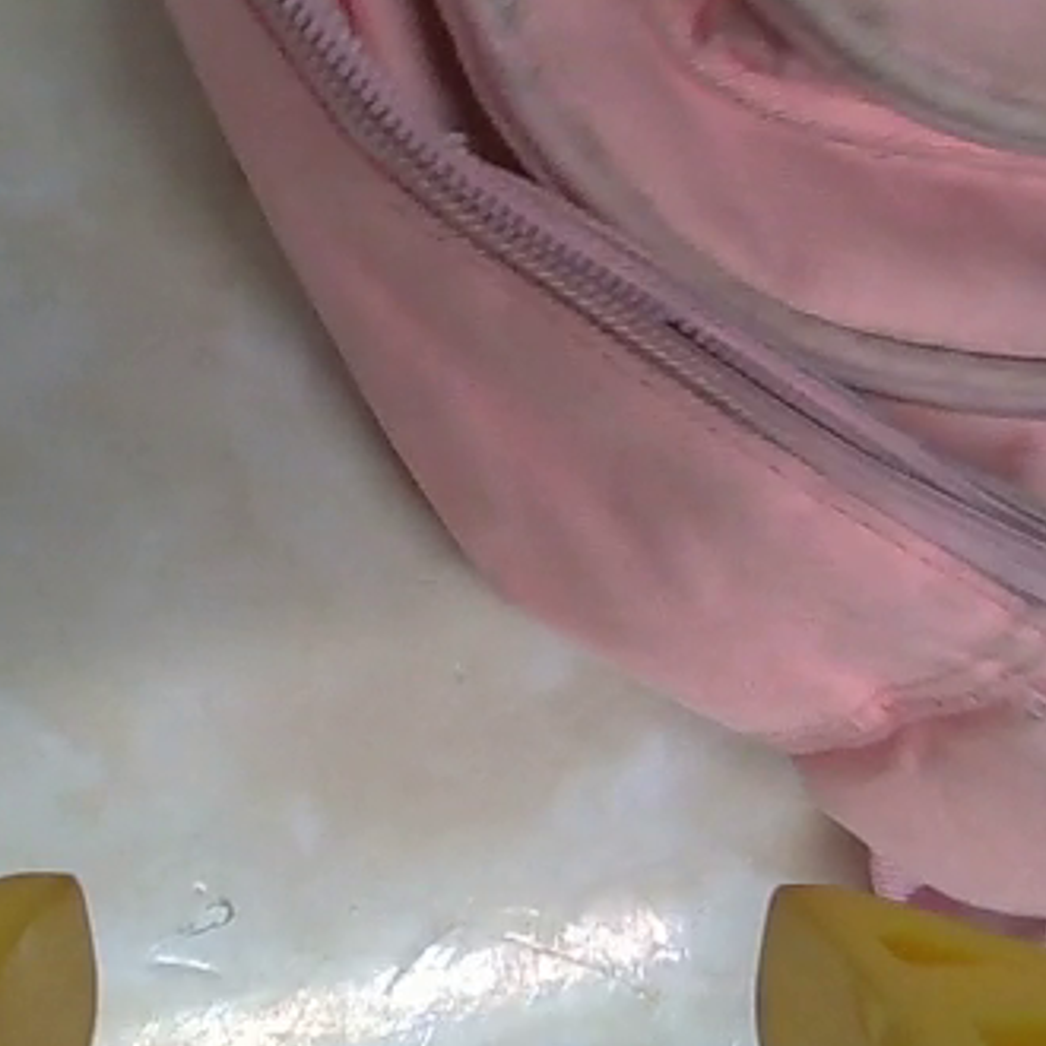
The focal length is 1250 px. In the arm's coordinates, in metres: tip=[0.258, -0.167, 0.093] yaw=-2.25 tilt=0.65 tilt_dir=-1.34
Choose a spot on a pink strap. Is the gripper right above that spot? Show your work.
Pink strap: pixel (1025, 813)
Going straight down, the gripper lands at: (171, 767)
Offset right in the image: about 0.100 m
Offset up in the image: about -0.004 m
Image right, in the arm's axes = (cos(yaw), sin(yaw)) = (cos(-2.25), sin(-2.25)) = (-0.628, -0.778)
Image up, in the arm's axes = (-sin(yaw), cos(yaw)) = (0.778, -0.628)
Move = offset right * image right + offset up * image up = 0.100 * (-0.628, -0.778) + (-0.004) * (0.778, -0.628) = (-0.066, -0.075) m
Goal = tip + move = (0.258, -0.167) + (-0.066, -0.075) = (0.192, -0.242) m
Length of the move = sqrt((-0.066)^2 + (-0.075)^2) = 0.100 m
Lined up (within 0.02 m)? 0.100 >= 0.02, so no
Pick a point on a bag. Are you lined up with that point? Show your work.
Bag: pixel (851, 169)
Going straight down, the gripper lands at: (171, 767)
Offset right in the image: about 0.076 m
Offset up in the image: about 0.078 m
Image right, in the arm's axes = (cos(yaw), sin(yaw)) = (cos(-2.25), sin(-2.25)) = (-0.628, -0.778)
Image up, in the arm's axes = (-sin(yaw), cos(yaw)) = (0.778, -0.628)
Move = offset right * image right + offset up * image up = 0.076 * (-0.628, -0.778) + 0.078 * (0.778, -0.628) = (0.013, -0.108) m
Goal = tip + move = (0.258, -0.167) + (0.013, -0.108) = (0.271, -0.275) m
Length of the move = sqrt(0.013^2 + (-0.108)^2) = 0.109 m
Lined up (within 0.02 m)? 0.109 >= 0.02, so no
